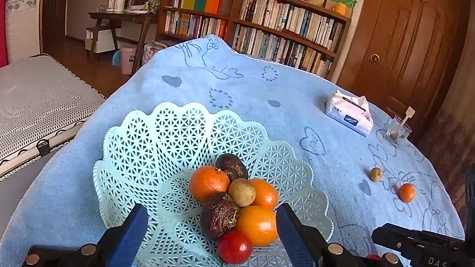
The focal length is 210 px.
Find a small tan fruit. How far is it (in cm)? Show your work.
Position in the image: (242, 191)
Edge pixels: (233, 180), (251, 203)
Span in the image = √((251 - 233)² + (203 - 180)²) = 29 px
Actual span ≈ 2.6 cm
Depth = focal length × actual span / span in the image = 210 × 2.6 / 29 = 18.8 cm
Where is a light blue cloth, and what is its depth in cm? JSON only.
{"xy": [261, 91], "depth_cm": 46.0}
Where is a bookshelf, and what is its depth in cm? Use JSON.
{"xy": [318, 51], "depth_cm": 115.1}
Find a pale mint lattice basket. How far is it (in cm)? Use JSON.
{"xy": [152, 155], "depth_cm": 21.4}
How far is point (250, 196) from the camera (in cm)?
18.4
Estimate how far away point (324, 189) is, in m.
0.268
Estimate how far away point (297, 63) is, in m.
1.289
